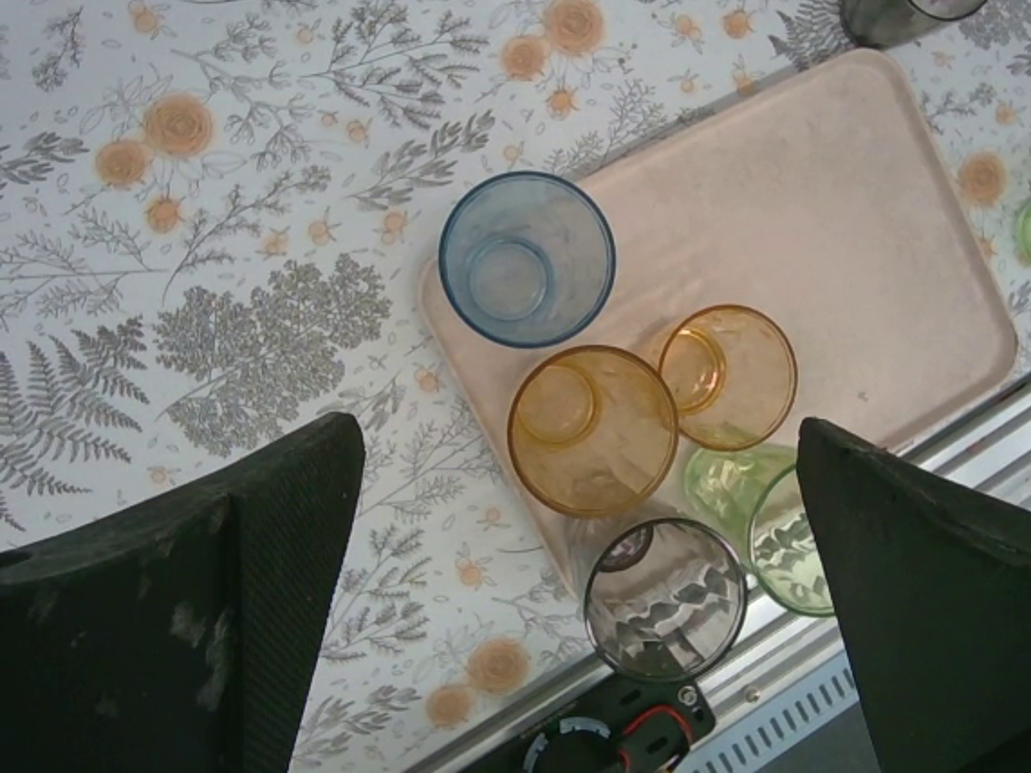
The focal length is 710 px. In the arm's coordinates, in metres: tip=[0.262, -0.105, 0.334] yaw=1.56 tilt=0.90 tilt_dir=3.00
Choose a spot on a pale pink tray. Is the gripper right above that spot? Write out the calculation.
Pale pink tray: at (804, 204)
Going straight down, the gripper lands at: (517, 387)
Gap right in the image ≈ 0.213 m
Gap up in the image ≈ 0.121 m
Image right, in the arm's axes = (cos(yaw), sin(yaw)) = (cos(1.56), sin(1.56)) = (0.011, 1.000)
Image up, in the arm's axes = (-sin(yaw), cos(yaw)) = (-1.000, 0.011)
Move = gap right × image right + gap up × image up = 0.213 × (0.011, 1.000) + 0.121 × (-1.000, 0.011) = (-0.119, 0.214) m
Target = tip + move = (0.262, -0.105) + (-0.119, 0.214) = (0.143, 0.109) m
Length of the move = √((-0.119)² + 0.214²) = 0.245 m
Lined up (within 0.02 m)? 0.245 ≥ 0.02, so no
